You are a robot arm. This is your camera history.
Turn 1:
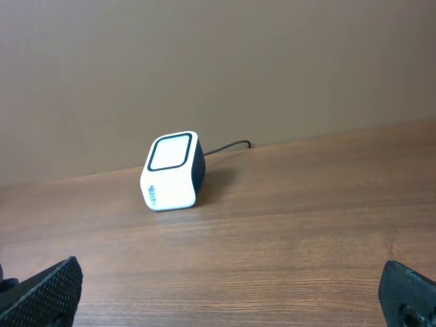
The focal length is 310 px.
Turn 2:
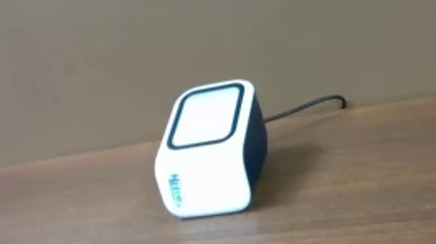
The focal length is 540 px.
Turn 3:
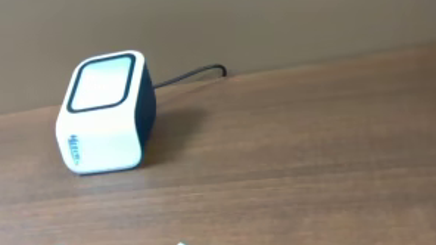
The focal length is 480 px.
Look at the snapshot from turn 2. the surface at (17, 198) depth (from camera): 0.71 m.
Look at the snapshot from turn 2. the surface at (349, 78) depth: 0.61 m.
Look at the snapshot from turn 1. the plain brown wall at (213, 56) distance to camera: 0.56 m.
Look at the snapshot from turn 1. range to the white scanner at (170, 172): 0.49 m.
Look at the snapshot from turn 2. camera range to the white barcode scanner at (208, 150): 0.49 m.
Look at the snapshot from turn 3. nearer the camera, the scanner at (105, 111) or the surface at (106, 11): The scanner at (105, 111).
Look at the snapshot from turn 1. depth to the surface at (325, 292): 0.29 m.
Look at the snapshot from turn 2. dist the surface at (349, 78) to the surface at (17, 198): 0.43 m.
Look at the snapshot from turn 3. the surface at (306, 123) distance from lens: 0.49 m.
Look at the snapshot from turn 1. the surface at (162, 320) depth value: 0.32 m.
